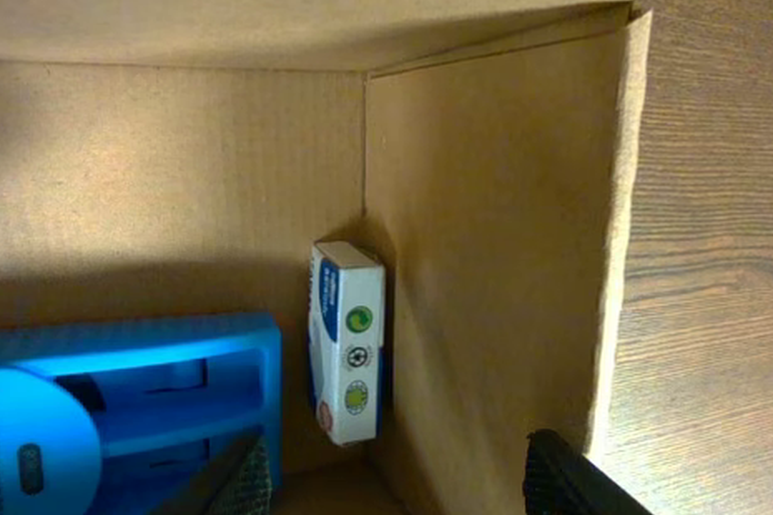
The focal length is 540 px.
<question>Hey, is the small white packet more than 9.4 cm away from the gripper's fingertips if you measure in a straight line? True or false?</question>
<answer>false</answer>
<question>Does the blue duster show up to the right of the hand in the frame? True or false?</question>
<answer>false</answer>
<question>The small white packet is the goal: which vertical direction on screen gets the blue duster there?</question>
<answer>up</answer>
